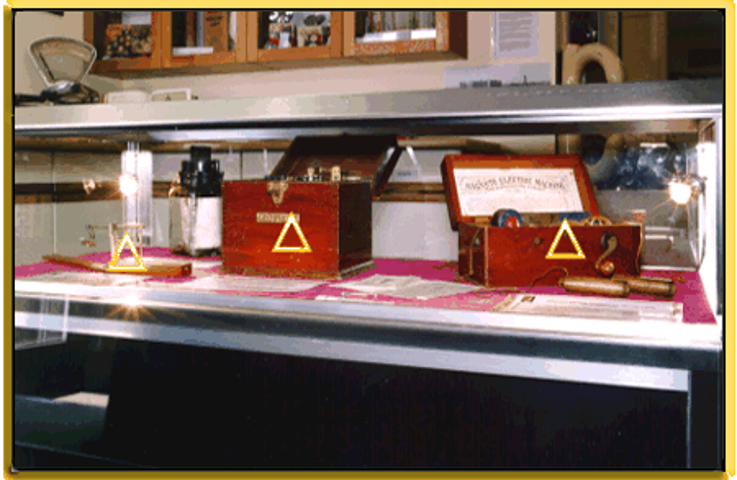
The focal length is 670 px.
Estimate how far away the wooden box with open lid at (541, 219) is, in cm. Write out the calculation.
Endpoints: (450, 224), (640, 226)
Real size: about 35.4 cm
Size in pixels = sqrt((640 - 450)^2 + (226 - 224)^2) = 190 px
Distance = focal length * real size / size in pixels = 670 * 35.4 / 190 = 124.8 cm
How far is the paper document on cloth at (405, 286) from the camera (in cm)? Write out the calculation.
Endpoints: (339, 283), (474, 291)
Real size: about 24.6 cm
Size in pixels = sqrt((474 - 339)^2 + (291 - 283)^2) = 135 px
Distance = focal length * real size / size in pixels = 670 * 24.6 / 135 = 122.1 cm
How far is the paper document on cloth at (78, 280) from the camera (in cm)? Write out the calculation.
Endpoints: (22, 278), (145, 284)
Real size: about 24.8 cm
Size in pixels = sqrt((145 - 22)^2 + (284 - 278)^2) = 123 px
Distance = focal length * real size / size in pixels = 670 * 24.8 / 123 = 135.1 cm
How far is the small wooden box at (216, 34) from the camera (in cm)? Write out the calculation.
Endpoints: (216, 11), (216, 52)
Real size: about 18.9 cm
Size in pixels = 52 - 11 = 41 px
Distance = focal length * real size / size in pixels = 670 * 18.9 / 41 = 308.9 cm
